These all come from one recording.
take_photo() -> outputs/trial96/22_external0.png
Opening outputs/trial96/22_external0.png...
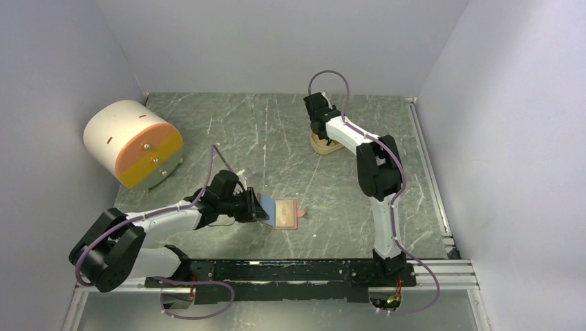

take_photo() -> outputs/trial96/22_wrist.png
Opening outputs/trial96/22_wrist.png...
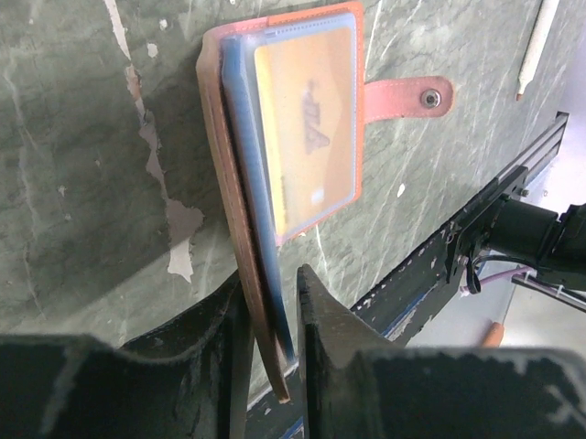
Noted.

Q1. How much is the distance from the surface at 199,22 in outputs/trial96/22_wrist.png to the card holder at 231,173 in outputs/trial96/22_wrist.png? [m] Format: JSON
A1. {"value_m": 0.066}

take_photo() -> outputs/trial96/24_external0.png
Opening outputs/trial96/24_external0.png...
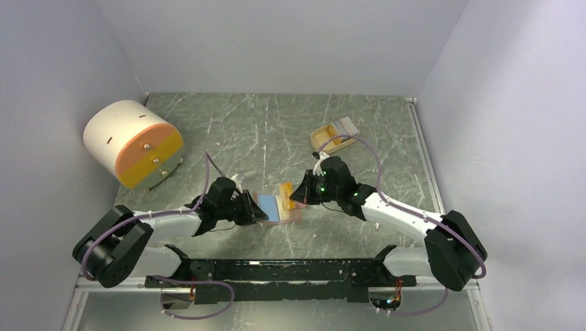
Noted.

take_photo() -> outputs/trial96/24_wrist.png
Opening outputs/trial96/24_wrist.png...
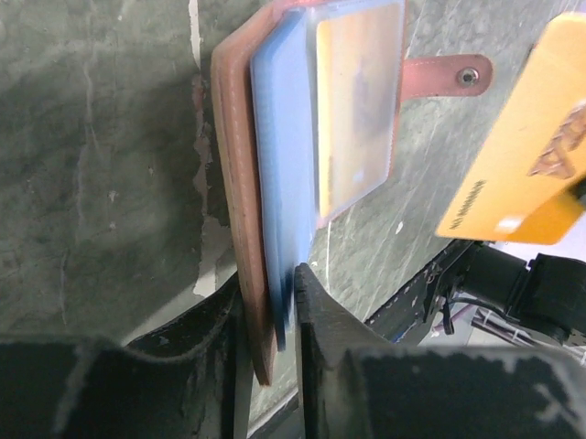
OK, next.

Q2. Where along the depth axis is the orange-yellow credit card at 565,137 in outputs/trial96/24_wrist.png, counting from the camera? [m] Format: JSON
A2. {"value_m": 0.130}

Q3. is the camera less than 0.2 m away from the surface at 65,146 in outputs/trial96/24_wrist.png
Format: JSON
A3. {"value": true}

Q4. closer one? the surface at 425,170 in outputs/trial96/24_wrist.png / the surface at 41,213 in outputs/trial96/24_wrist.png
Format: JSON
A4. {"value": "surface at 41,213 in outputs/trial96/24_wrist.png"}

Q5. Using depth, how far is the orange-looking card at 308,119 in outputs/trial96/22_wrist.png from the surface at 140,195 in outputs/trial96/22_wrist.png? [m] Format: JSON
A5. {"value_m": 0.076}

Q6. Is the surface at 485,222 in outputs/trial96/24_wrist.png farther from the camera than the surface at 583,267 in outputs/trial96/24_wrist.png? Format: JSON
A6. {"value": false}

